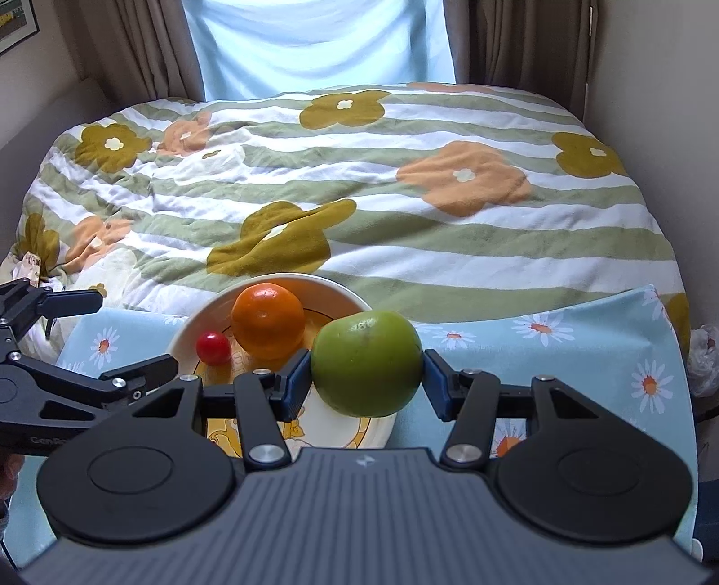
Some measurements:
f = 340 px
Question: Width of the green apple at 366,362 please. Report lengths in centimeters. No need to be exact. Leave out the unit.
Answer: 4

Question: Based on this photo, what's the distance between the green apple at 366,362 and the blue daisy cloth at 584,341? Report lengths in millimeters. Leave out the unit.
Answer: 241

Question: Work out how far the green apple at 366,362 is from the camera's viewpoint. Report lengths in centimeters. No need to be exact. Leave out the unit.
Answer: 12

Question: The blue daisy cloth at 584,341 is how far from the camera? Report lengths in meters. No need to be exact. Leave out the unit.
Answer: 0.25

